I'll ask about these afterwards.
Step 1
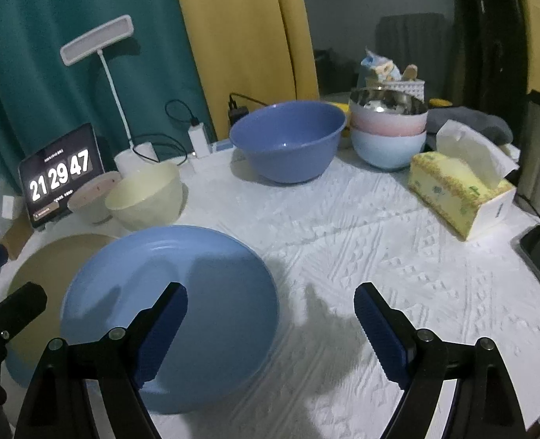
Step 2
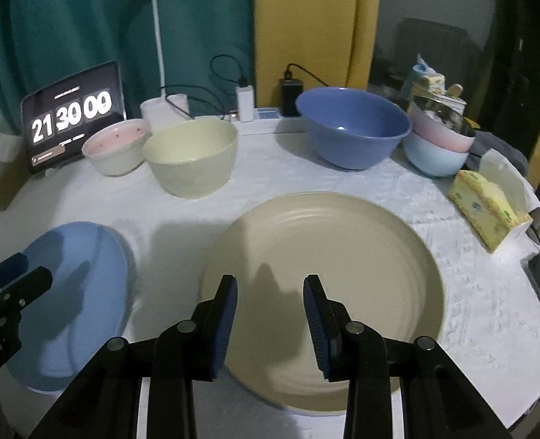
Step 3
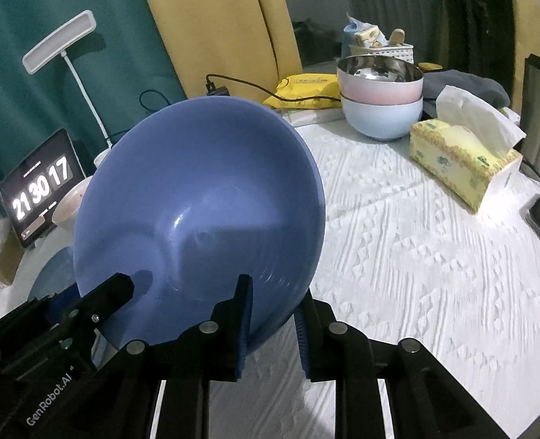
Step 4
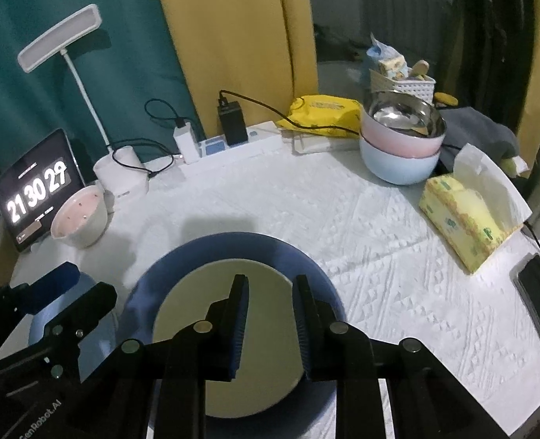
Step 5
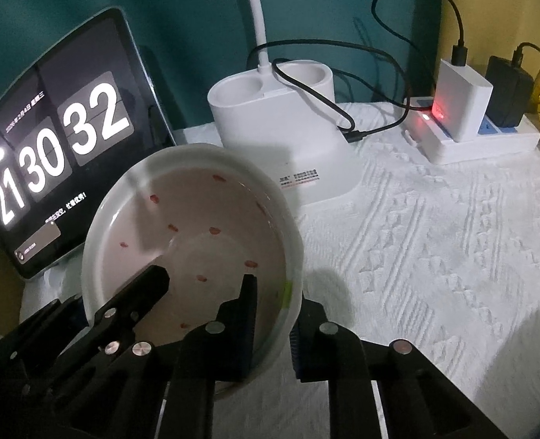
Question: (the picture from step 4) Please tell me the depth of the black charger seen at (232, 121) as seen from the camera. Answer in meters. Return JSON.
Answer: {"result_m": 0.362}

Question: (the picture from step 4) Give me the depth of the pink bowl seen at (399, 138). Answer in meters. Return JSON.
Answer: {"result_m": 0.227}

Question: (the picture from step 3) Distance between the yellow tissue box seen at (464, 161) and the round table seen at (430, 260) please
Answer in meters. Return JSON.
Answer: {"result_m": 0.101}

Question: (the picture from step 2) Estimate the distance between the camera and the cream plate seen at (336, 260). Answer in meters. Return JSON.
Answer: {"result_m": 0.216}

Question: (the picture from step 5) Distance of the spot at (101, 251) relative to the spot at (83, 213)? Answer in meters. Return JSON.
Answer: {"result_m": 0.082}

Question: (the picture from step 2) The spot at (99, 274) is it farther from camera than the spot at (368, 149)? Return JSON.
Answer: {"result": false}

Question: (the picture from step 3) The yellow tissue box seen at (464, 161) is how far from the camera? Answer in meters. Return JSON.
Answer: {"result_m": 0.168}

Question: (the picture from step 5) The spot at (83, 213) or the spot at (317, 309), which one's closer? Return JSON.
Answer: {"result": "spot at (317, 309)"}

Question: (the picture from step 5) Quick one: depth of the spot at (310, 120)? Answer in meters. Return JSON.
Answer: {"result_m": 0.153}

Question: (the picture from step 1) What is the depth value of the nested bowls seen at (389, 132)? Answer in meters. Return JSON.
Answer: {"result_m": 0.262}

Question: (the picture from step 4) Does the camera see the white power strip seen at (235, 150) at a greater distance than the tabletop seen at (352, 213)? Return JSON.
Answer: {"result": true}

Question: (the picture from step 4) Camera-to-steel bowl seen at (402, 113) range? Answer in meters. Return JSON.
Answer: {"result_m": 0.272}

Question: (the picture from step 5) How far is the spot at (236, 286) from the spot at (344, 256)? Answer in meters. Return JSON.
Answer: {"result_m": 0.068}

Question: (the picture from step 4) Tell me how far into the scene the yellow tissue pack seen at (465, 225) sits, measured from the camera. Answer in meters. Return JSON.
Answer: {"result_m": 0.189}

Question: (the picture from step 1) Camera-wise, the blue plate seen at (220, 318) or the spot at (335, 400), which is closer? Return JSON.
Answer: {"result": "spot at (335, 400)"}

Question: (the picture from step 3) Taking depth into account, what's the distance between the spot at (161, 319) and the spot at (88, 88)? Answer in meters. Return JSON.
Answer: {"result_m": 0.445}

